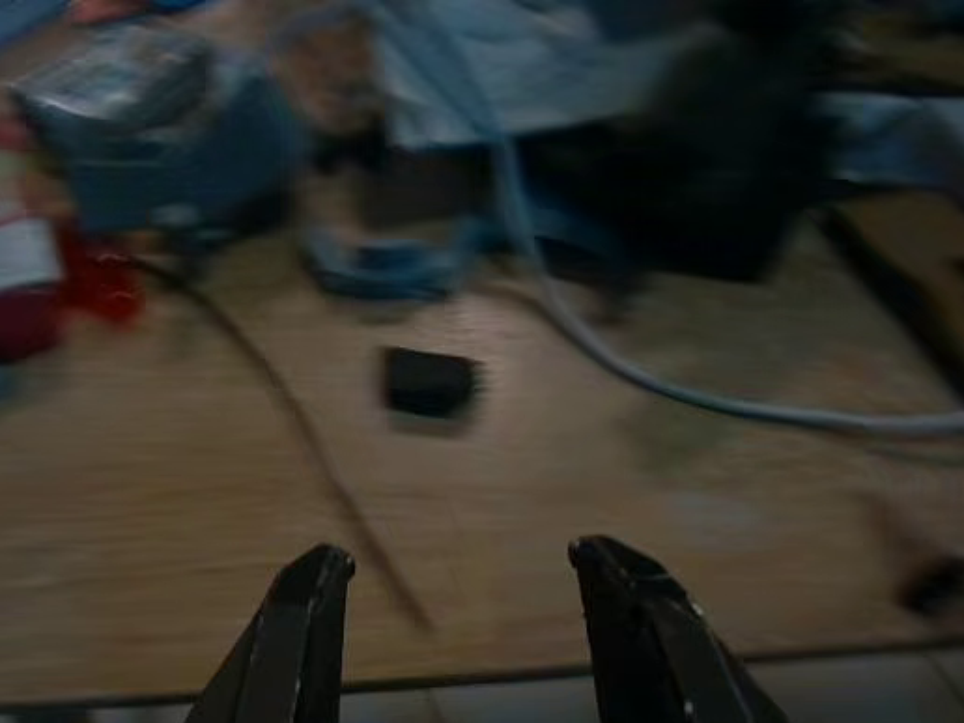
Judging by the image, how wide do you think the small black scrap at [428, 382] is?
2.0 cm

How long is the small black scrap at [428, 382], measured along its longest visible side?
3.1 cm

